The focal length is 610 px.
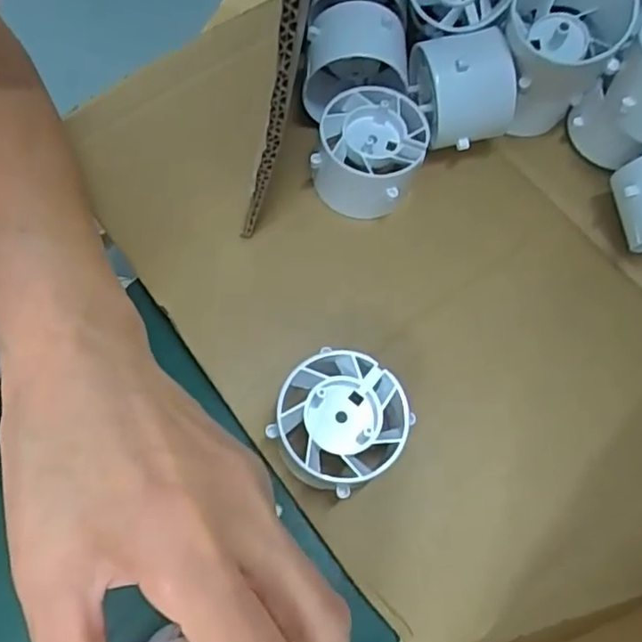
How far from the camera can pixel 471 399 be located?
10.70 inches

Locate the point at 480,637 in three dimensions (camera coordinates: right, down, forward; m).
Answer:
(0.060, 0.119, 0.238)

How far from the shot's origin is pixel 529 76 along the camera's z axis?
10.60 inches

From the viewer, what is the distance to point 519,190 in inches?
12.12

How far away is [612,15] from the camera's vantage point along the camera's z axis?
0.280 meters

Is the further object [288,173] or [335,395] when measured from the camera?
[288,173]

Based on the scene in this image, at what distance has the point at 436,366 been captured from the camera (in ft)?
0.905

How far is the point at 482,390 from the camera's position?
0.894 feet

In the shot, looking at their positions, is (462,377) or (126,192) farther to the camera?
(126,192)

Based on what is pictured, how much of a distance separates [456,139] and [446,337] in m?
0.092

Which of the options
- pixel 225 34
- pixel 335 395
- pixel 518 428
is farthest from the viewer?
pixel 225 34

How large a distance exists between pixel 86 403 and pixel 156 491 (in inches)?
1.38

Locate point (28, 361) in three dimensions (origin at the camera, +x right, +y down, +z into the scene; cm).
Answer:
(-8.6, 1.2, 17.7)

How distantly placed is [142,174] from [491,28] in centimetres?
19.0

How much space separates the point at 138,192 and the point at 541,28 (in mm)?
216

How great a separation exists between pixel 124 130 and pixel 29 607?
23.7 centimetres

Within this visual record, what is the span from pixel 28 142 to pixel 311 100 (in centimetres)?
12.9

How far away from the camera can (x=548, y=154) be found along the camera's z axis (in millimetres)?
316

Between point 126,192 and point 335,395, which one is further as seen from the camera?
point 126,192

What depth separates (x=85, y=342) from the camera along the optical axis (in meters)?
0.184

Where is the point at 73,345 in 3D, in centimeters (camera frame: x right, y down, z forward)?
(-7.5, 0.7, 18.1)

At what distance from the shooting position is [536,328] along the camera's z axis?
0.282 meters

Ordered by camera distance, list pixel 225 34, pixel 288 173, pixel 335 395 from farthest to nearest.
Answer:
1. pixel 225 34
2. pixel 288 173
3. pixel 335 395
